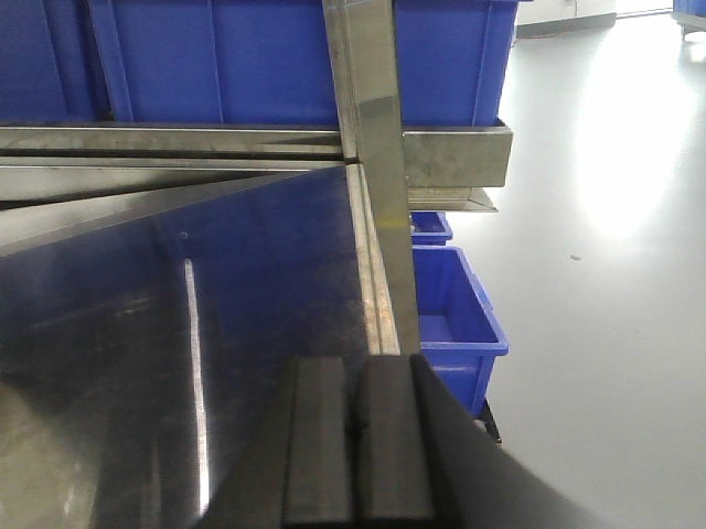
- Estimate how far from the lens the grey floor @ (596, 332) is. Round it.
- roughly 143 cm
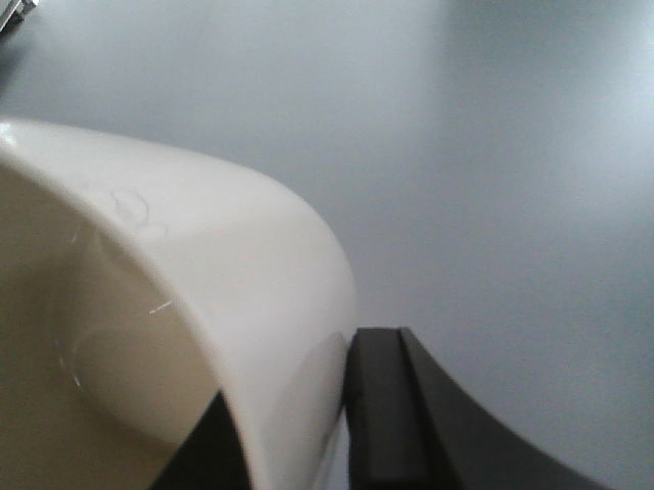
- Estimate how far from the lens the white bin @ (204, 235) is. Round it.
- roughly 9 cm
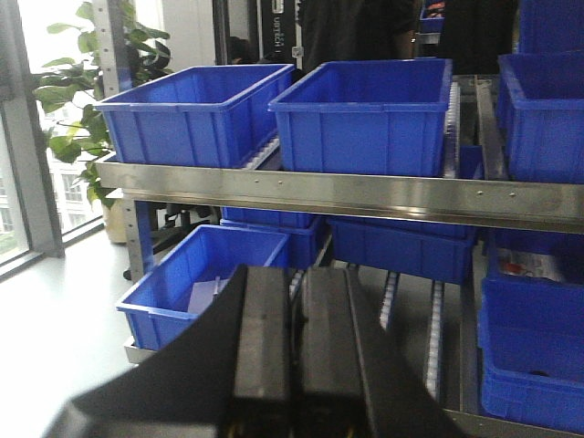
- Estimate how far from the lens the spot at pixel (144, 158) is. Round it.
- roughly 111 cm
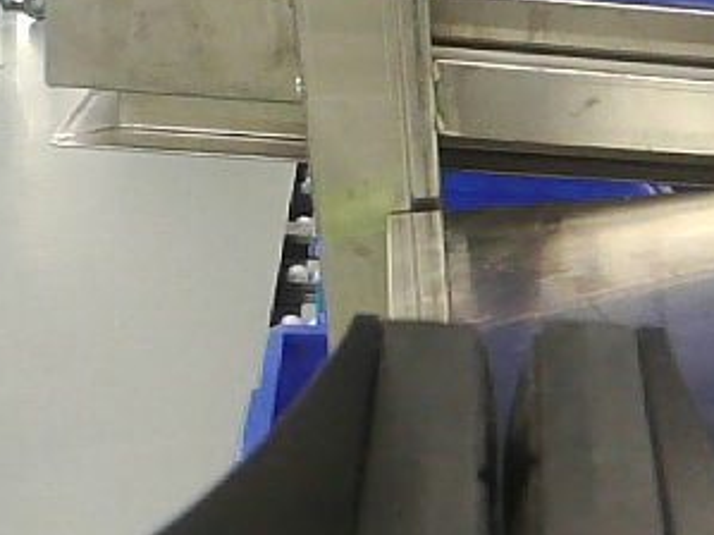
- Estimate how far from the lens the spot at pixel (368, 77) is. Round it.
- roughly 54 cm
